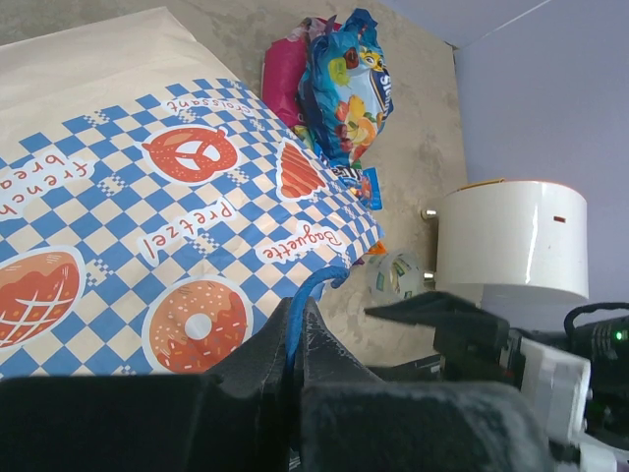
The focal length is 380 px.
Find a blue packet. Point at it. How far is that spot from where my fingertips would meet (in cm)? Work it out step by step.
Where the fingertips would meet: at (298, 303), depth ~ 14.8 cm
Blue packet: at (346, 81), depth ~ 49.6 cm
Ahead = object depth - fingertip depth = 49.6 - 14.8 = 34.8 cm
Right of the fingertips ~ 4.3 cm
Down from the fingertips ~ -23.1 cm
Distance = sqrt(ahead**2 + right**2 + down**2) = sqrt(34.8**2 + 4.3**2 + (-23.1)**2) = 42.0 cm
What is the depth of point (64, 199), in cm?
19.7
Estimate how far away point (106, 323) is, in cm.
17.0
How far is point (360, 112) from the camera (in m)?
0.51
